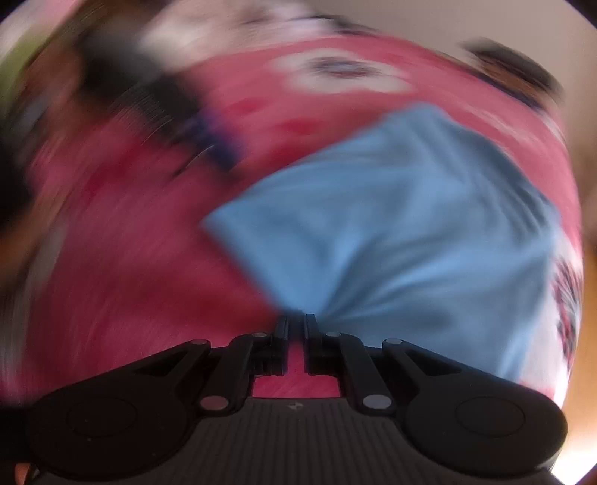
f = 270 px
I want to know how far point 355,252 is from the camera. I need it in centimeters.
It's roughly 18.1 cm from the lens.

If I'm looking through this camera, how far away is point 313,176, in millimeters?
Roughly 212 mm.

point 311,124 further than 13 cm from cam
Yes.

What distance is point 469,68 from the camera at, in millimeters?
Its depth is about 591 mm.

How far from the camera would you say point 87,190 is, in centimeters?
Its depth is about 23.5 cm.

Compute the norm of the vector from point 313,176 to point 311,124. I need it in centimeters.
approx 13.5 cm

